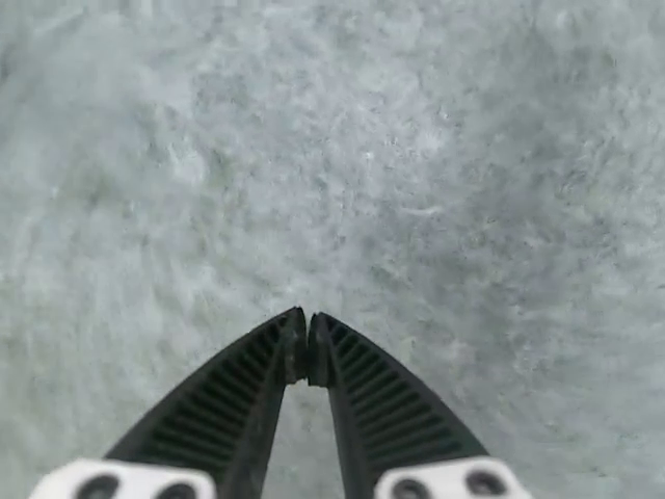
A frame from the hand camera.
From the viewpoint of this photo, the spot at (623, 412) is twenty-two centimetres away.
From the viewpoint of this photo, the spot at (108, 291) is eighteen centimetres away.
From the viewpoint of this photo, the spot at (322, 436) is twenty centimetres away.
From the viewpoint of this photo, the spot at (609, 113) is twenty centimetres away.
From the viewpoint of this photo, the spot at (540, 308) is twenty-one centimetres away.
